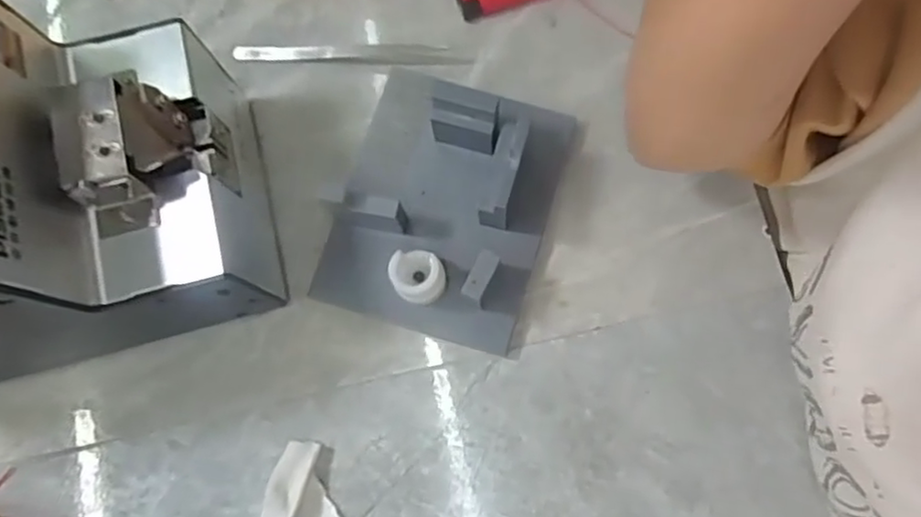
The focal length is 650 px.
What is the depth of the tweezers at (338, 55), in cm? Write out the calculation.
Opposite edges: (232, 57), (468, 57)
Physical size parallel to the image plane: about 13.8 cm
Apparent size = 468 - 232 = 236 px
Depth = focal length * physical size / apparent size = 650 * 13.8 / 236 = 38.0 cm
